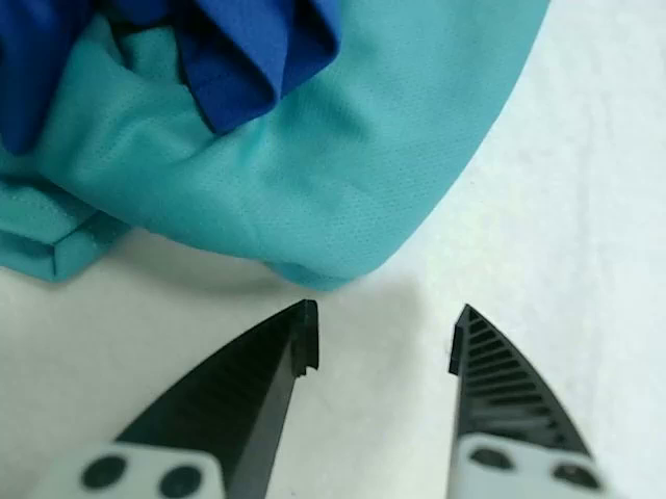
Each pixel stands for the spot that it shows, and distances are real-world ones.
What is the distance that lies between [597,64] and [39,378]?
0.624 feet

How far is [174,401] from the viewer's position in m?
0.092

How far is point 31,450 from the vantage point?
12.6 cm

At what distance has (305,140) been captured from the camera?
12.5cm

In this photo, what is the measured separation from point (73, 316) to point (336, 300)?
0.242ft

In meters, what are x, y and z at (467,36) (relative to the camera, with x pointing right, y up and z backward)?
(0.034, 0.058, -0.129)

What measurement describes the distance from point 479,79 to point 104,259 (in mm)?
117

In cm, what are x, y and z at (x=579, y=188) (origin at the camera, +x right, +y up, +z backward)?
(7.2, 1.9, -14.4)

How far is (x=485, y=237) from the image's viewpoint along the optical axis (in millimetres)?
140

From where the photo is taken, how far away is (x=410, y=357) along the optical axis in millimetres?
135

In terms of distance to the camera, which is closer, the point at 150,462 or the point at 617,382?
the point at 150,462

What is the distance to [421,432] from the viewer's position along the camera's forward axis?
13.3 centimetres

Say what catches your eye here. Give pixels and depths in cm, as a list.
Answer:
- teal shirt (342,155): 12.3 cm

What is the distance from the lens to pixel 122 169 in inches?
4.47

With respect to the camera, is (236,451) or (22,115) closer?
(236,451)

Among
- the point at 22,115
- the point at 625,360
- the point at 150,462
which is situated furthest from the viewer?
the point at 625,360

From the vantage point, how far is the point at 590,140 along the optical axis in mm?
146

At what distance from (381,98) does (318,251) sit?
0.143 feet
